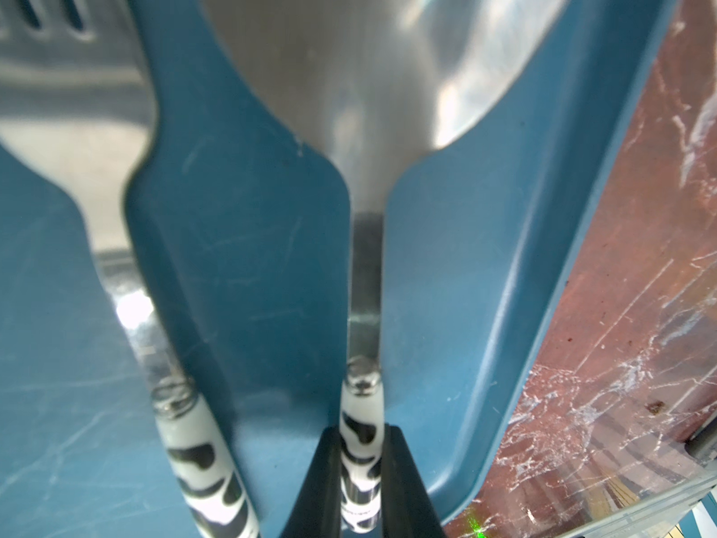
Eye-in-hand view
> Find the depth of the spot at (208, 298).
around 2.6 inches
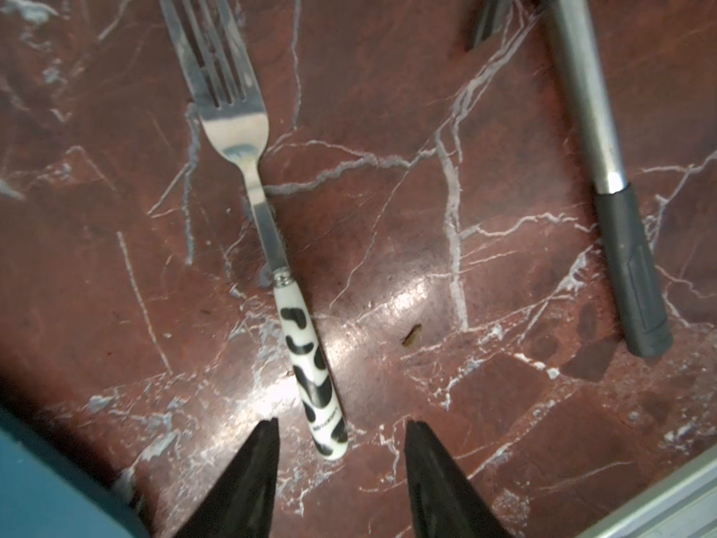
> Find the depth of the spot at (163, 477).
around 5.5 inches
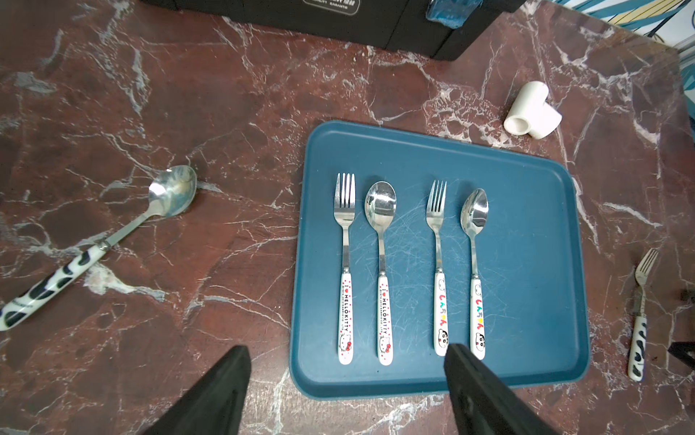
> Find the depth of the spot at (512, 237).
around 12.5 inches
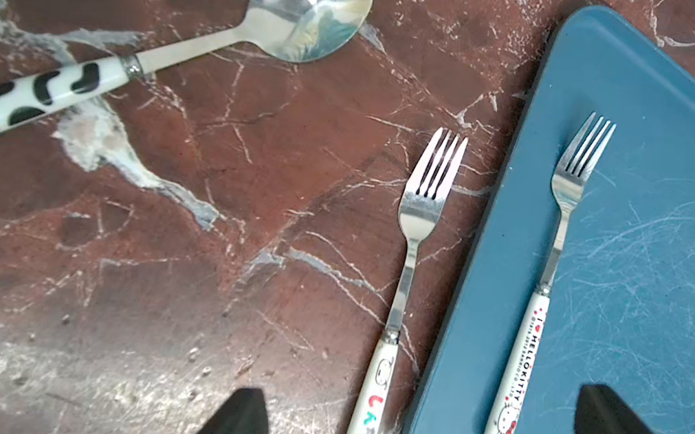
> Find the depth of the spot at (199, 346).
around 8.4 inches
